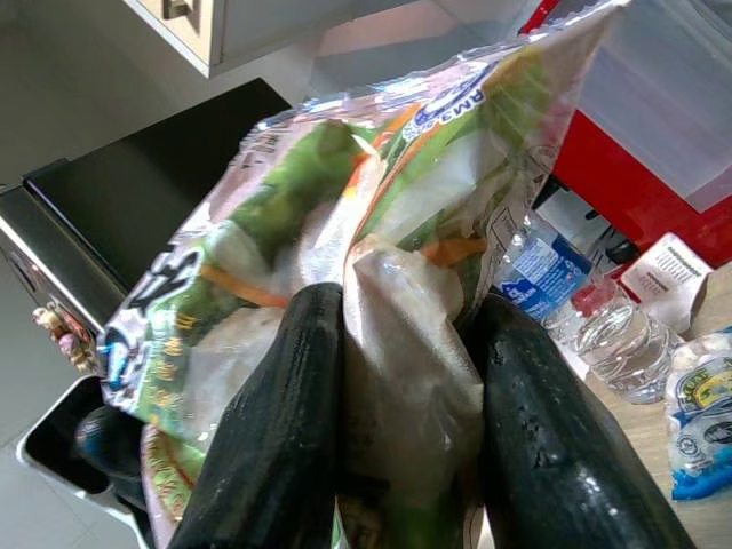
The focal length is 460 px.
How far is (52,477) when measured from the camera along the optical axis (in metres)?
0.208

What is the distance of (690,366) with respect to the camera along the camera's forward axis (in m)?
0.294

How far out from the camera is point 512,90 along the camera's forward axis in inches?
2.98

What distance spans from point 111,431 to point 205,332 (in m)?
0.045

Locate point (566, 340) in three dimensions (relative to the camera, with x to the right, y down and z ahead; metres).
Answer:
(0.164, 0.056, 0.371)

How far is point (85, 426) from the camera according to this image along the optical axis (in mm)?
134

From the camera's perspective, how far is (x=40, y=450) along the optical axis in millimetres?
208

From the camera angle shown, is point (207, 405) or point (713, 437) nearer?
point (207, 405)

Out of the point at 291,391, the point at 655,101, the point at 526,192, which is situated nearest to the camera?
the point at 291,391

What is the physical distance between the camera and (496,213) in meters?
0.080

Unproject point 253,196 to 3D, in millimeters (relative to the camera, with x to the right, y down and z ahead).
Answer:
(-29, -19, 120)

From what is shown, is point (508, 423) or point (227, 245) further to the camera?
point (227, 245)

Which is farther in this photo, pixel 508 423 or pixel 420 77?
pixel 420 77

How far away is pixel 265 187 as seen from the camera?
0.396 feet

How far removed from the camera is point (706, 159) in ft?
1.263

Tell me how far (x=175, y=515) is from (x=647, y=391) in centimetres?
35.1

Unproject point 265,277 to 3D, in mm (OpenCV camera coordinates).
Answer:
(-25, 2, 118)

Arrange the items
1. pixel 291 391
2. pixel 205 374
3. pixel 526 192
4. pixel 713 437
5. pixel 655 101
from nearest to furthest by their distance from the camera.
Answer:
pixel 291 391, pixel 526 192, pixel 205 374, pixel 713 437, pixel 655 101

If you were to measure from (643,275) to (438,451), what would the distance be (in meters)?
0.463

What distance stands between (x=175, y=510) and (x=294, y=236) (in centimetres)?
6.8

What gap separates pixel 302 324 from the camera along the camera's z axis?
69 mm

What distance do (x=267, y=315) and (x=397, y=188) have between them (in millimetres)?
51
